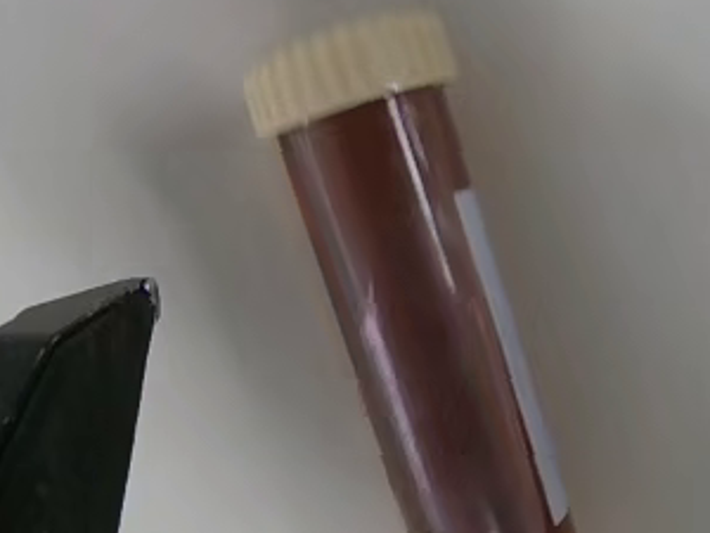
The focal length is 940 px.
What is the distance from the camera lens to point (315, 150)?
5.67 inches

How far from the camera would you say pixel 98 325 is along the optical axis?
85 millimetres

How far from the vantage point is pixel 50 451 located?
7.4cm

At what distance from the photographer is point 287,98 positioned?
14.3 centimetres

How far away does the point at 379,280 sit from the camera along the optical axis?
0.15 m

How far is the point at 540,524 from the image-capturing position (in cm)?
15.2

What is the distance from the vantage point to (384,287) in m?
0.15

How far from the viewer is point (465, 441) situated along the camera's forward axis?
5.90 inches

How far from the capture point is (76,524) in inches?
3.09

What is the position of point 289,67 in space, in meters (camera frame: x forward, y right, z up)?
(0.142, -0.010, 0.030)

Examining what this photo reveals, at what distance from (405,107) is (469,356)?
4.0 centimetres

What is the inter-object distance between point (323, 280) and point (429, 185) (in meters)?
0.03

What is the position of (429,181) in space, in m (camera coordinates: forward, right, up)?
(0.143, 0.012, 0.013)

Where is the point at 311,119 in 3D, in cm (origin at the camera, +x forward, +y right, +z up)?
(14.2, -0.6, 2.2)
